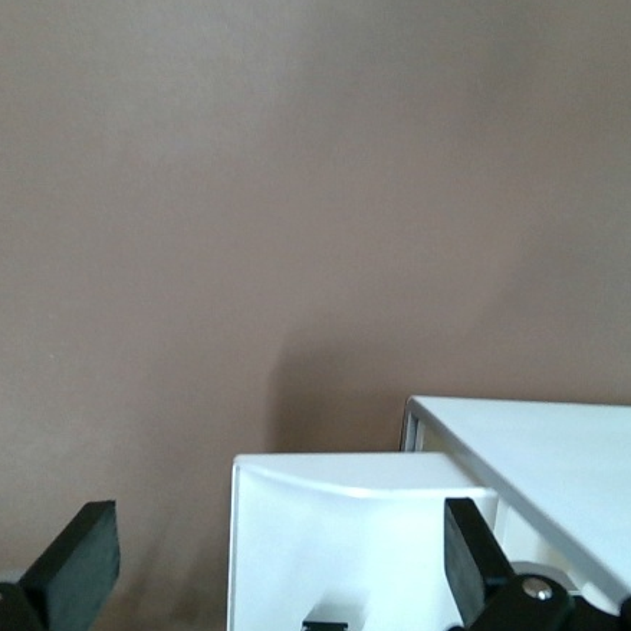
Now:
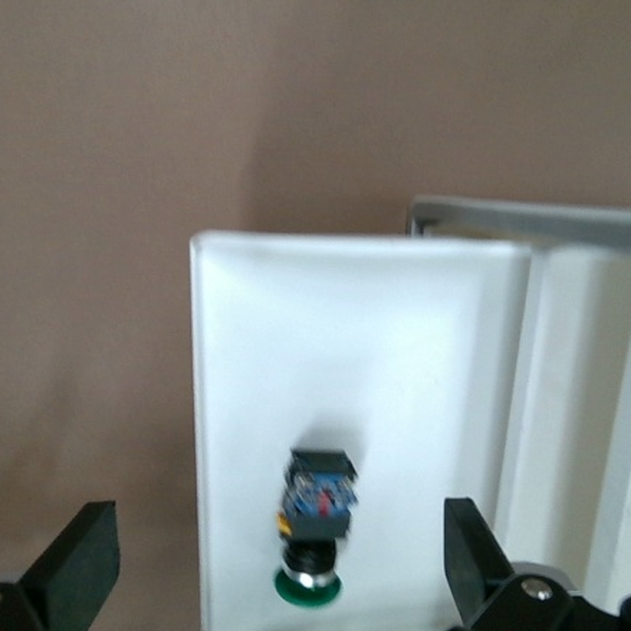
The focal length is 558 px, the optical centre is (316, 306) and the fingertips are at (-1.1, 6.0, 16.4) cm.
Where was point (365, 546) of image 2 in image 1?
out of view
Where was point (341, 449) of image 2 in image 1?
[344, 621]
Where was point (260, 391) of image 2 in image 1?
[281, 574]
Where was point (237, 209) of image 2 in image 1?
[266, 404]
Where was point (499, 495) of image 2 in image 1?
out of view
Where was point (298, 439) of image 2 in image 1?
[310, 612]
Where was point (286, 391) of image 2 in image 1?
[302, 574]
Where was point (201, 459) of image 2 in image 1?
[230, 628]
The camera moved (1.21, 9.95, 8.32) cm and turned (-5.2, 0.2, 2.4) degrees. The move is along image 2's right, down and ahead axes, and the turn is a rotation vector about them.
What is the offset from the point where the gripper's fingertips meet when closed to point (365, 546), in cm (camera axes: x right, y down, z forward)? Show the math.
In image 1: out of view, so can't triangulate
Depth by eye: about 33.5 cm
Right of the camera = (x - centre x) * depth / focal length = (365 - 316) * 33.5 / 558 = 2.9 cm
Down from the camera = (y - centre y) * depth / focal length = (546 - 306) * 33.5 / 558 = 14.4 cm
Offset = (right, down, depth) - fingertips = (2.9, 14.4, 33.5) - (-1.1, 6.0, 16.4) = (4.0, 8.4, 17.1) cm
Is that point where the fingertips would close? no
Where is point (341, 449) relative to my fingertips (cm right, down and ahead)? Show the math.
In image 1: (344, 621)
Lens distortion: small
With the camera's turn undone = (344, 621) rotated by (5.2, -0.2, -2.4) degrees = (352, 556)
Disparity in y = 556 - 449 = 107 px
Pixels from centre = 556 - 306 = 250 px
Depth = (focal length * move down - pixels from centre * move ahead) / disparity = (558 * 9.95 - 250 * 8.32) / 107 = (5552.1 - 2080) / 107 = 3472.1 / 107 = 32.4 cm
Right of the camera = (x - centre x) * depth / focal length = (341 - 316) * 32.4 / 558 = 1.5 cm
Down from the camera = (y - centre y) * depth / focal length = (449 - 306) * 32.4 / 558 = 8.3 cm
Offset = (right, down, depth) - fingertips = (1.5, 8.3, 32.4) - (-1.1, 6.0, 16.4) = (2.6, 2.3, 16.0) cm
Is that point where the fingertips would close? no
